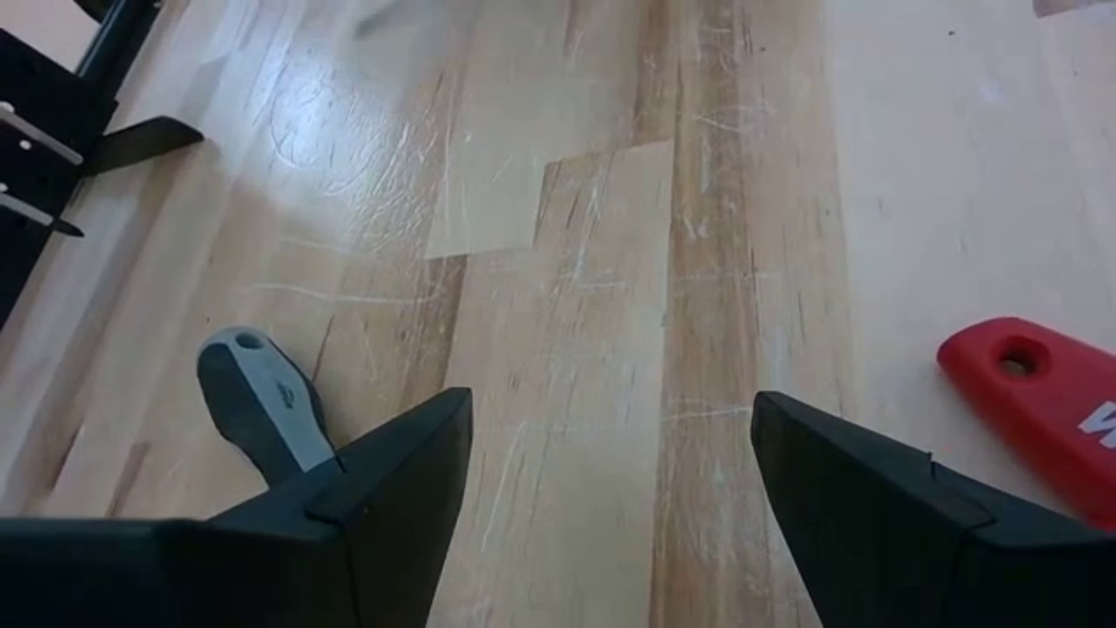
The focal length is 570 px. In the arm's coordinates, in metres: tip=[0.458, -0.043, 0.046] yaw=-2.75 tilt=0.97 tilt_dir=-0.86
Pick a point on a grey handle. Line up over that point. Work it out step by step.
Grey handle: at (258, 400)
Going straight down, the gripper lands at: (667, 471)
Offset right in the image ≈ -0.116 m
Offset up in the image ≈ 0.028 m
Image right, in the arm's axes = (cos(yaw), sin(yaw)) = (cos(-2.75), sin(-2.75)) = (-0.924, -0.382)
Image up, in the arm's axes = (-sin(yaw), cos(yaw)) = (0.382, -0.924)
Move = offset right × image right + offset up × image up = -0.116 × (-0.924, -0.382) + 0.028 × (0.382, -0.924) = (0.118, 0.018) m
Target = tip + move = (0.458, -0.043) + (0.118, 0.018) = (0.576, -0.025) m
Length of the move = √(0.118² + 0.018²) = 0.119 m
Lined up before moving (within 0.02 m)? 0.119 ≥ 0.02, so no
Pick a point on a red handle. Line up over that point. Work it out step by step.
Red handle: at (1038, 400)
Going straight down, the gripper lands at: (667, 471)
Offset right in the image ≈ 0.074 m
Offset up in the image ≈ 0.000 m
Image right, in the arm's axes = (cos(yaw), sin(yaw)) = (cos(-2.75), sin(-2.75)) = (-0.924, -0.382)
Image up, in the arm's axes = (-sin(yaw), cos(yaw)) = (0.382, -0.924)
Move = offset right × image right + offset up × image up = 0.074 × (-0.924, -0.382) + 0.000 × (0.382, -0.924) = (-0.068, -0.028) m
Target = tip + move = (0.458, -0.043) + (-0.068, -0.028) = (0.390, -0.071) m
Length of the move = √((-0.068)² + (-0.028)²) = 0.074 m
Lined up before moving (within 0.02 m)? 0.074 ≥ 0.02, so no
